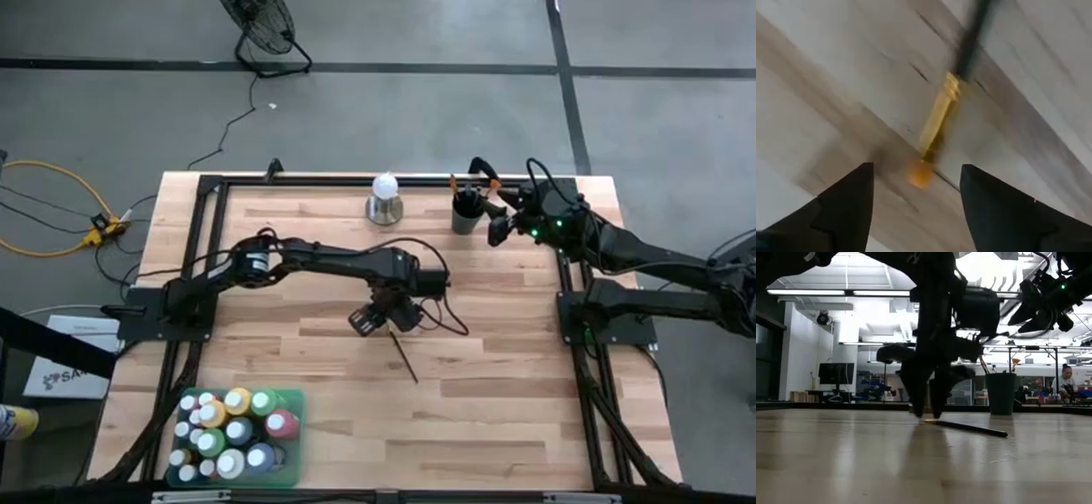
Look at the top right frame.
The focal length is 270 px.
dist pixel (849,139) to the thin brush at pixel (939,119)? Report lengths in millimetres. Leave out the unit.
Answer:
37
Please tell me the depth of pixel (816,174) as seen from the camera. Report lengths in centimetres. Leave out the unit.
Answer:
10.9
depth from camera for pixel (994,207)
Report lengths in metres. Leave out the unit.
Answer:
0.080
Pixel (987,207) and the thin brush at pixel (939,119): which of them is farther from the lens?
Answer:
thin brush at pixel (939,119)
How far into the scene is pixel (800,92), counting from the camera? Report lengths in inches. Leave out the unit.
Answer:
3.8
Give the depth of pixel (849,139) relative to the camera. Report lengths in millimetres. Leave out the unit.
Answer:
107
